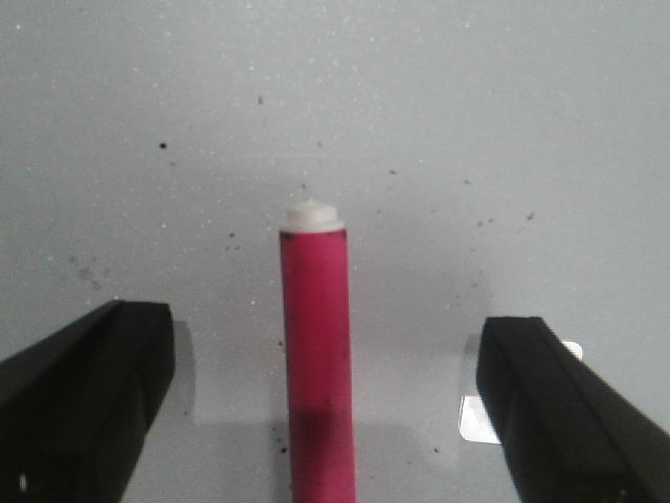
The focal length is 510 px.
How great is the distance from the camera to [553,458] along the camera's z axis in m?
0.073

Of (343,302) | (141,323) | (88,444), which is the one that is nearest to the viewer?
(88,444)

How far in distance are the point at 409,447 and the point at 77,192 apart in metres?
0.108

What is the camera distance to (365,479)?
0.137 meters

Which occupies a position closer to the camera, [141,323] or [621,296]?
[141,323]

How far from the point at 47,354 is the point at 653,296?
0.140 metres

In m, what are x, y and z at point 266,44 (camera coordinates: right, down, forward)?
(-0.017, -0.046, 0.129)

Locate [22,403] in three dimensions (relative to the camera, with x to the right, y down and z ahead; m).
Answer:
(-0.043, 0.024, 0.072)

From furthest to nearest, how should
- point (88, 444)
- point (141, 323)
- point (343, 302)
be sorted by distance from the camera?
point (343, 302), point (141, 323), point (88, 444)

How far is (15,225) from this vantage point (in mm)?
130

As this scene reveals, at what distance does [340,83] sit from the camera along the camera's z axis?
0.426ft

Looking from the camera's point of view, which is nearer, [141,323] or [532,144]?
[141,323]

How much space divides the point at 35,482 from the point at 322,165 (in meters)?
0.088

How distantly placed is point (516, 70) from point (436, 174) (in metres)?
0.033

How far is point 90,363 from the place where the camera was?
8.6 cm

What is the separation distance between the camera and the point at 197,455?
0.135 m

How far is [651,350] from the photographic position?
5.39 inches

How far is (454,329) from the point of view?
0.135 meters

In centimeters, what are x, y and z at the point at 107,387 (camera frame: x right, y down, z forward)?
(-3.5, 2.5, 8.0)

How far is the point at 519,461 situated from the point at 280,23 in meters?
0.109

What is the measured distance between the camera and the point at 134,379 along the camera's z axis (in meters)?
0.085

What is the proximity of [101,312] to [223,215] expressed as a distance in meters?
0.042

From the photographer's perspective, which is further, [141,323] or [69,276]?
[69,276]
